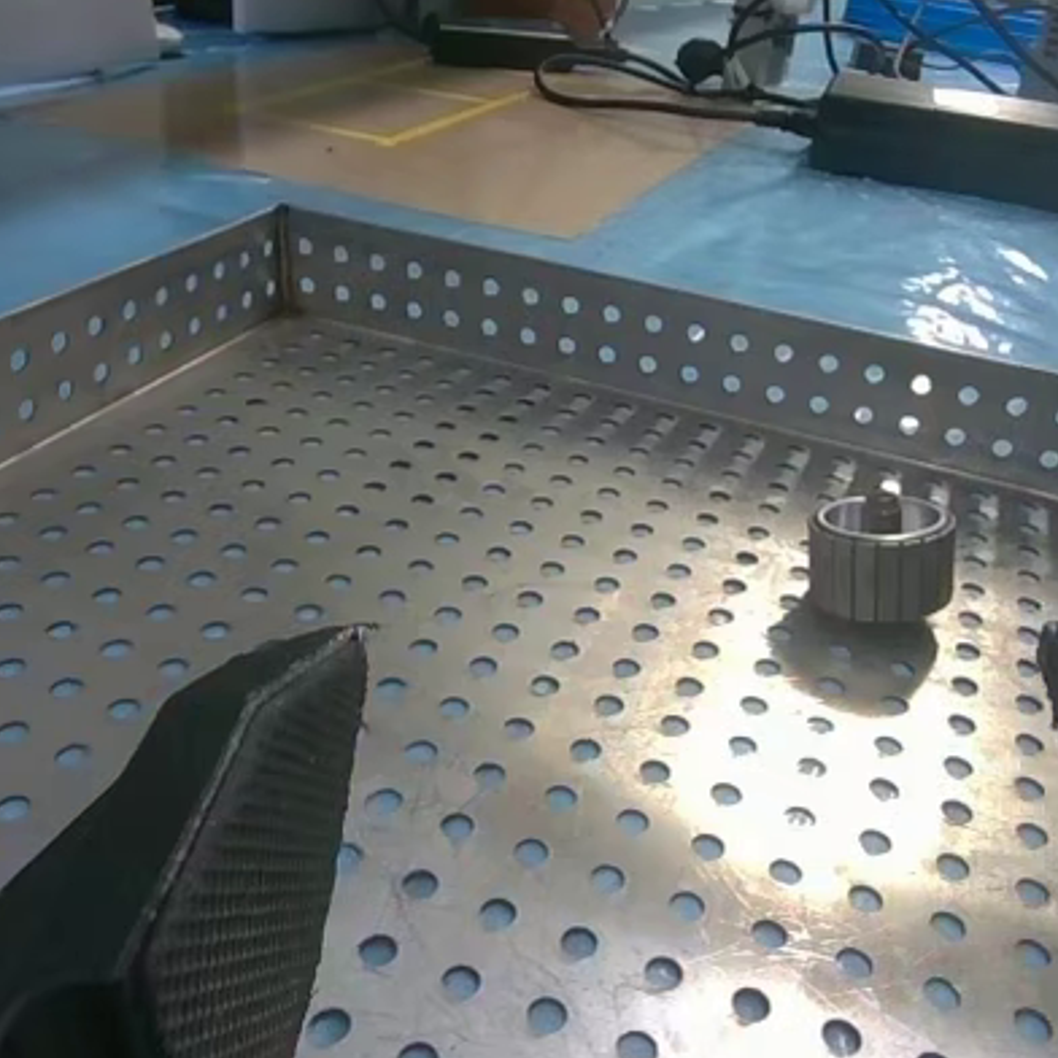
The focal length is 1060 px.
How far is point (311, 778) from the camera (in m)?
0.087
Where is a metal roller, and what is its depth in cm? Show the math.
Pixel: (878, 546)
Opposite edges: (811, 557), (954, 557)
Apparent size = 954 - 811 = 143 px
Real size ≈ 3.3 cm
Distance from the camera = focal length * real size / apparent size = 1060 * 3.3 / 143 = 24.5 cm
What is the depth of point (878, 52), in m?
0.948
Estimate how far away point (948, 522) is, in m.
0.253
